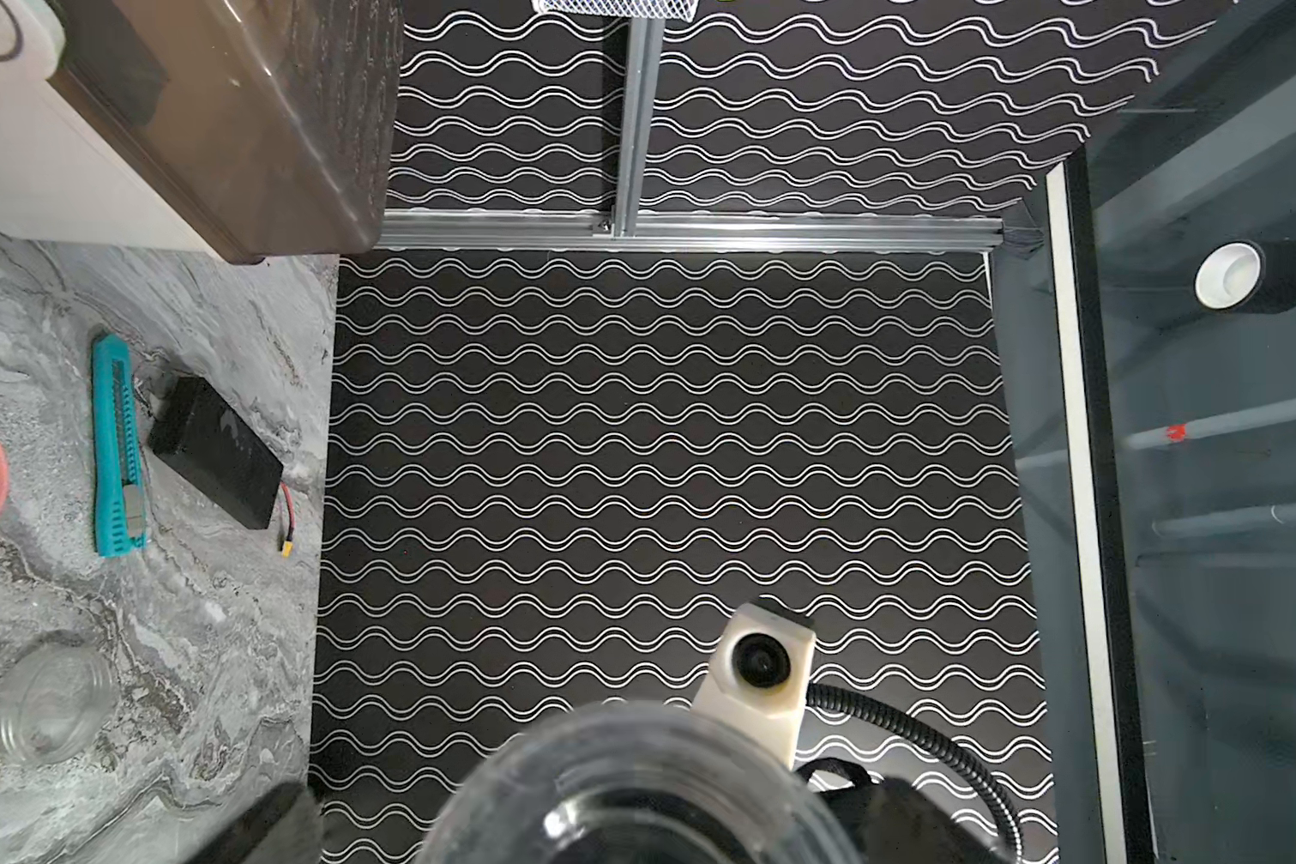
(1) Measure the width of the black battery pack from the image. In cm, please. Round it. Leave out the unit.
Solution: 6
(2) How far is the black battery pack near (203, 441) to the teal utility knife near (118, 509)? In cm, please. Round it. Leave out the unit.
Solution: 8
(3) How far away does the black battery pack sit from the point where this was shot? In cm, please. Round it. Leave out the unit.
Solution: 47
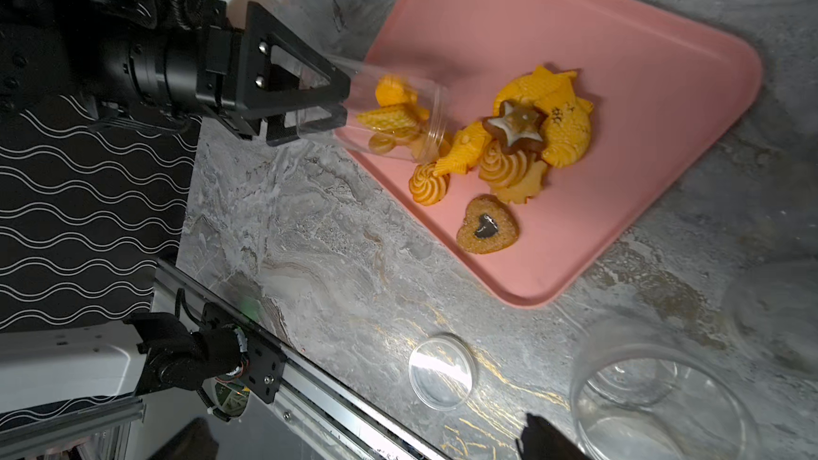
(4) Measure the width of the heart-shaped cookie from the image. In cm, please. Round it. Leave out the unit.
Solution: 5
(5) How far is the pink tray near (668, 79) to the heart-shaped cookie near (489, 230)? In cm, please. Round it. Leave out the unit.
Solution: 16
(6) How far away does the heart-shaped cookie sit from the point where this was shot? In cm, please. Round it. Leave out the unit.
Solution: 28
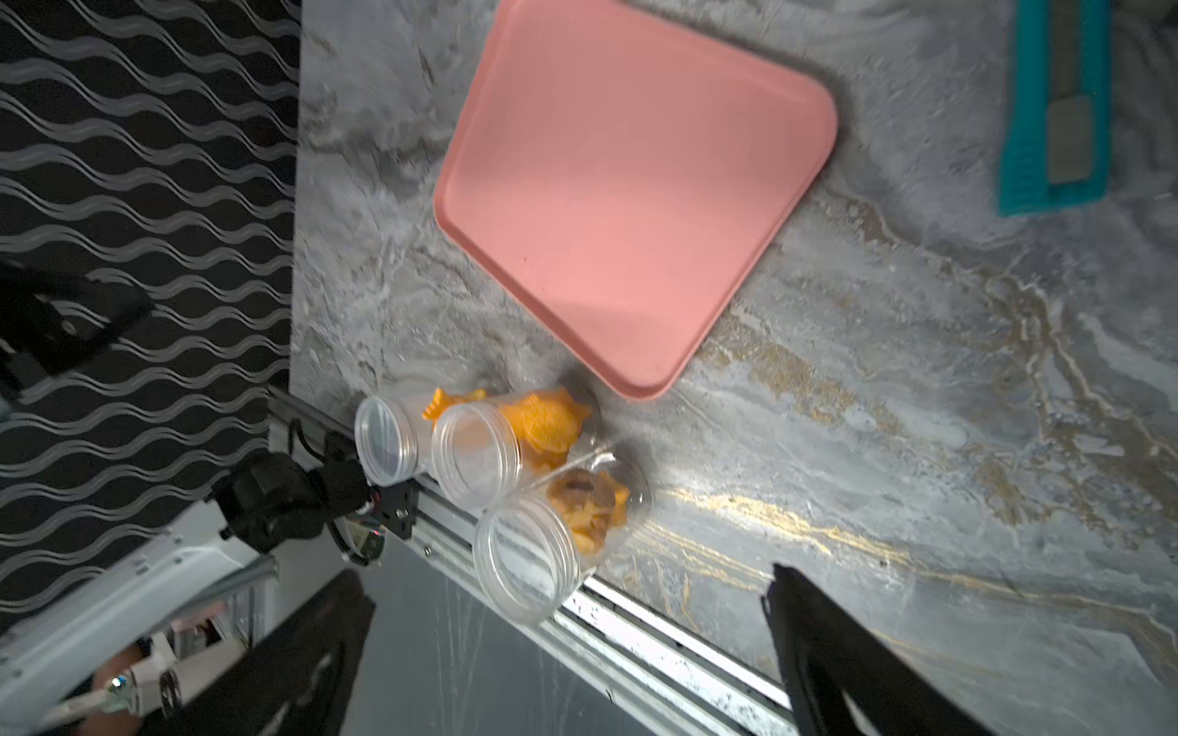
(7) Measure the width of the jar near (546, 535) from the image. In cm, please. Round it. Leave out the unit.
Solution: 7
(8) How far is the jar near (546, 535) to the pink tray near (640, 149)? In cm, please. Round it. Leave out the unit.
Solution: 26
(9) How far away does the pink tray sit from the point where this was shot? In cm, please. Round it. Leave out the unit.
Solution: 31
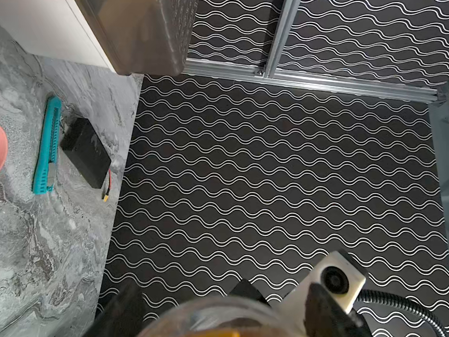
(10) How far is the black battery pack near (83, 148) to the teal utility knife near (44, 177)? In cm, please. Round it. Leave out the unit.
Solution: 9
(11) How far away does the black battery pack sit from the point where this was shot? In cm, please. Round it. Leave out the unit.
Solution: 48
